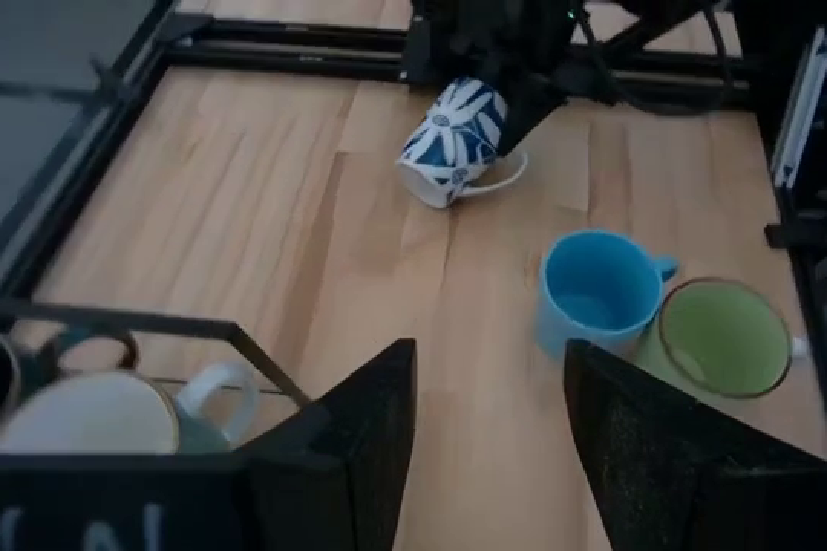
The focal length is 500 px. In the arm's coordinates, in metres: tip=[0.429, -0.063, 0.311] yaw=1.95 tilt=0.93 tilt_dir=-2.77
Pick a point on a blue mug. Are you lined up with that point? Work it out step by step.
Blue mug: at (601, 277)
Spot straight below the gripper: (463, 536)
Gap right in the picture ≈ 0.117 m
Gap up in the picture ≈ 0.192 m
Picture right, in the arm's axes = (cos(yaw), sin(yaw)) = (cos(1.95), sin(1.95)) = (-0.370, 0.929)
Picture up, in the arm's axes = (-sin(yaw), cos(yaw)) = (-0.929, -0.370)
Move = gap right * picture right + gap up * picture up = 0.117 * (-0.370, 0.929) + 0.192 * (-0.929, -0.370) = (-0.222, 0.038) m
Goal = tip + move = (0.429, -0.063) + (-0.222, 0.038) = (0.207, -0.025) m
Distance to move = sqrt((-0.222)^2 + 0.038^2) = 0.225 m
Lined up (within 0.02 m)? 0.225 >= 0.02, so no
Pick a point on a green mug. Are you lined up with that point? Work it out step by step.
Green mug: at (717, 349)
Spot straight below the gripper: (463, 536)
Gap right in the picture ≈ 0.196 m
Gap up in the picture ≈ 0.122 m
Picture right, in the arm's axes = (cos(yaw), sin(yaw)) = (cos(1.95), sin(1.95)) = (-0.370, 0.929)
Picture up, in the arm's axes = (-sin(yaw), cos(yaw)) = (-0.929, -0.370)
Move = gap right * picture right + gap up * picture up = 0.196 * (-0.370, 0.929) + 0.122 * (-0.929, -0.370) = (-0.186, 0.137) m
Goal = tip + move = (0.429, -0.063) + (-0.186, 0.137) = (0.243, 0.074) m
Distance to move = sqrt((-0.186)^2 + 0.137^2) = 0.231 m
Lined up (within 0.02 m)? 0.231 >= 0.02, so no
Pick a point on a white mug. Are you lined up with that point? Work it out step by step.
White mug: at (447, 155)
Spot straight below the gripper: (463, 536)
Gap right in the picture ≈ -0.015 m
Gap up in the picture ≈ 0.310 m
Picture right, in the arm's axes = (cos(yaw), sin(yaw)) = (cos(1.95), sin(1.95)) = (-0.370, 0.929)
Picture up, in the arm's axes = (-sin(yaw), cos(yaw)) = (-0.929, -0.370)
Move = gap right * picture right + gap up * picture up = -0.015 * (-0.370, 0.929) + 0.310 * (-0.929, -0.370) = (-0.282, -0.129) m
Goal = tip + move = (0.429, -0.063) + (-0.282, -0.129) = (0.147, -0.192) m
Distance to move = sqrt((-0.282)^2 + (-0.129)^2) = 0.310 m
Lined up (within 0.02 m)? 0.310 >= 0.02, so no
